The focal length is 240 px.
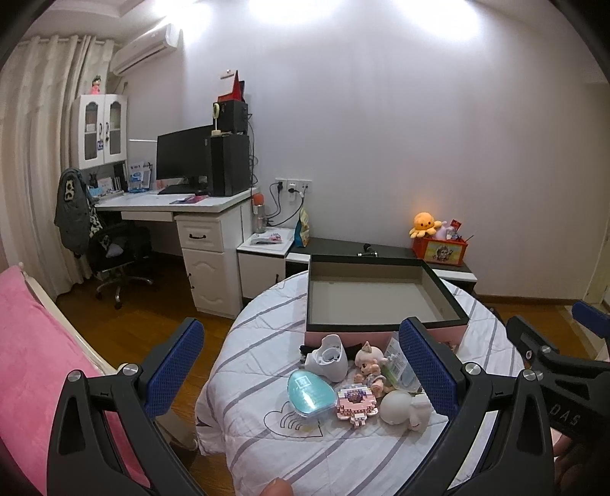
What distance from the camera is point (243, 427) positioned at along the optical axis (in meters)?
0.217

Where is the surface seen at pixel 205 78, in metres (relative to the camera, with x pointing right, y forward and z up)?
(-0.718, 1.333, 1.315)

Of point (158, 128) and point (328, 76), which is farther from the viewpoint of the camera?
point (158, 128)

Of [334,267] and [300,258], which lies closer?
[334,267]

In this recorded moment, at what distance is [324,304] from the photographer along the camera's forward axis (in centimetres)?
44.7

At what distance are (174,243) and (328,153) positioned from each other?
1572 millimetres

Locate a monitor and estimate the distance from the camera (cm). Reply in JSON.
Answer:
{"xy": [183, 161], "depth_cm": 143.9}

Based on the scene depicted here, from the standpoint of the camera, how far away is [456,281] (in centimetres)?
113.3

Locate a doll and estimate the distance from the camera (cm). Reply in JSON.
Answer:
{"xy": [368, 366], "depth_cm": 27.6}

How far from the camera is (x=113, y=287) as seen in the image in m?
1.567

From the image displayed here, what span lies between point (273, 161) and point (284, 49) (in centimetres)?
83.9

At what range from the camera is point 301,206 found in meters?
1.552

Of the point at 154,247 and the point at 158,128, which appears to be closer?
the point at 158,128

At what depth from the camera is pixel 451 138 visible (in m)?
1.160

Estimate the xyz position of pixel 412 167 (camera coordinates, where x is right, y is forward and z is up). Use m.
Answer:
(0.724, 1.310, 0.534)

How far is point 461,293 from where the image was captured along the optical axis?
467 mm

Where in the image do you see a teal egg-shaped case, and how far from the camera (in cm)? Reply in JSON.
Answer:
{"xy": [309, 392], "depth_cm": 23.9}

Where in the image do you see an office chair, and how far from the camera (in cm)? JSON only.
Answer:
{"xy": [115, 248], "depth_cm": 131.6}

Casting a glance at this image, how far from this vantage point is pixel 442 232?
4.073ft

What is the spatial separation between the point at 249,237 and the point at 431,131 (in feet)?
4.534

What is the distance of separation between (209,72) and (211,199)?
3.537 feet
